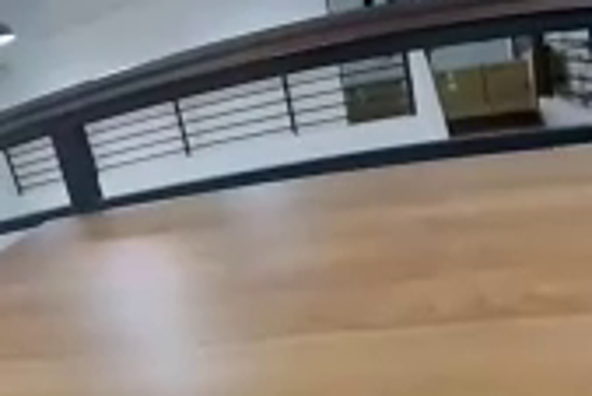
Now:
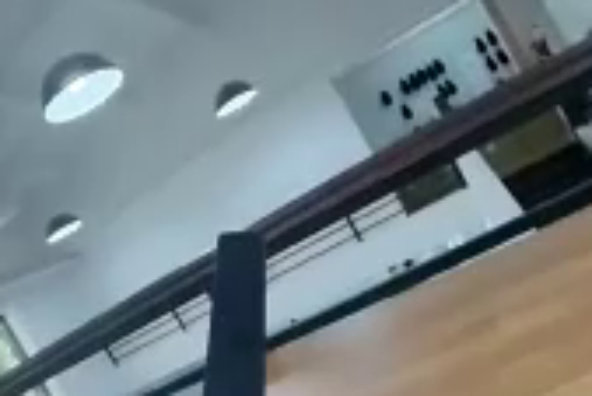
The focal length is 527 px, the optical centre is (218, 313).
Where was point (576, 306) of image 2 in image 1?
[355, 256]
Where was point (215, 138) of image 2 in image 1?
out of view
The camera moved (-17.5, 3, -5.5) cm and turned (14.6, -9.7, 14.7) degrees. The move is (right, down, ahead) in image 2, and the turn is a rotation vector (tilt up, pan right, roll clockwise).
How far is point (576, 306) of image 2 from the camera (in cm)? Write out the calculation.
Same point in image 1: (355, 256)
Lens distortion: too large to triangulate
Depth ≈ 47.9 cm
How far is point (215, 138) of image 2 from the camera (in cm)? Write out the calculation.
Same point in image 1: out of view, so can't triangulate
Depth ≈ 613.0 cm
